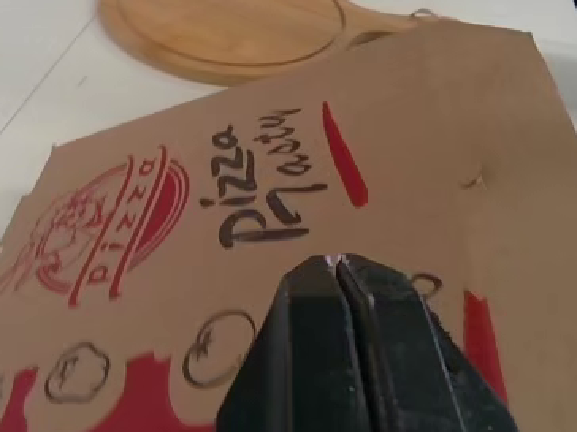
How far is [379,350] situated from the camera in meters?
0.068

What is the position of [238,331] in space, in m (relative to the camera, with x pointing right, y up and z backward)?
(-0.012, -0.029, -0.156)

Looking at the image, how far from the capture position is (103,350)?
0.185 meters

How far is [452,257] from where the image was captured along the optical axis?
0.144m

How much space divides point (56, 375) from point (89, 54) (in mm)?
284

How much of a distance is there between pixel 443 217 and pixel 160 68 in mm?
310

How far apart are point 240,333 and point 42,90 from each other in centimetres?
28.6

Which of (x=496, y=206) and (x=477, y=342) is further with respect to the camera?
(x=496, y=206)

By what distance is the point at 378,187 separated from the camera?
171 mm

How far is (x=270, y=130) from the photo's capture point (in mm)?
214

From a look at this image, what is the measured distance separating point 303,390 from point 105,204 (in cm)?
19.2

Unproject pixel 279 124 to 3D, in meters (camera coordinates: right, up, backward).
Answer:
(-0.003, 0.031, -0.214)

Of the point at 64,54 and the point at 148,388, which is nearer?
the point at 148,388

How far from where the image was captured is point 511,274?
0.140 meters

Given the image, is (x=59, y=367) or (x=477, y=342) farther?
(x=59, y=367)

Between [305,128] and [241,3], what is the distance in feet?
1.028

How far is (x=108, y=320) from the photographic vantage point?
19.3cm

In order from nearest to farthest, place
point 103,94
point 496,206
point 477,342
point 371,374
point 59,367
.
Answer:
1. point 371,374
2. point 477,342
3. point 496,206
4. point 59,367
5. point 103,94

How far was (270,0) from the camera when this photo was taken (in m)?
0.498

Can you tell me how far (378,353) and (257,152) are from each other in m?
0.146

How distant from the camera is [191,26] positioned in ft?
1.471

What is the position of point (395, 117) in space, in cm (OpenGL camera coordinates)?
(3.3, 3.0, -19.2)

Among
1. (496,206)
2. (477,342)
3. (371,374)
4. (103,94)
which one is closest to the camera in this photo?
(371,374)
